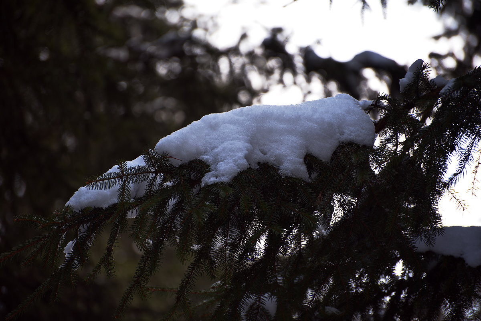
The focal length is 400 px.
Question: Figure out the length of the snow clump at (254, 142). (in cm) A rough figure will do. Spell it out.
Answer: Forty-two centimetres

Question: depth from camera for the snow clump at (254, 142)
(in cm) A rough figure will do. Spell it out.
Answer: Fifty-three centimetres

